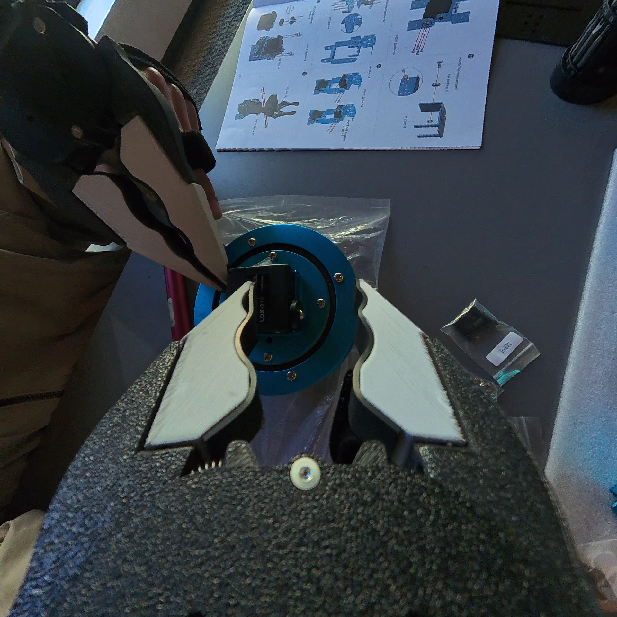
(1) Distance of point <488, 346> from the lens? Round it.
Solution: Roughly 21 cm
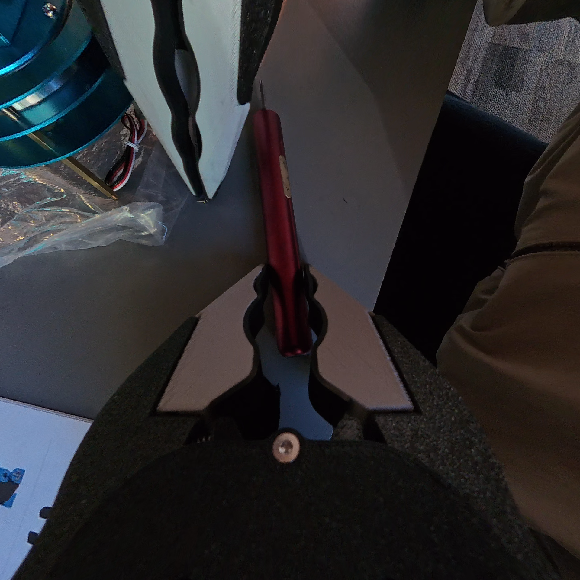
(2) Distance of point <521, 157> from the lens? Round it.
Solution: Roughly 31 cm
